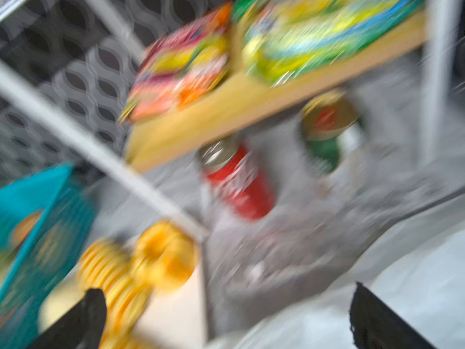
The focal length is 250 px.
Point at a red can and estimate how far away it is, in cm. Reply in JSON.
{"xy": [235, 177], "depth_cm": 26.8}
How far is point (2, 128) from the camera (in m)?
0.527
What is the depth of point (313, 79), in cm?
19.9
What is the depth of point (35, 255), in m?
0.377
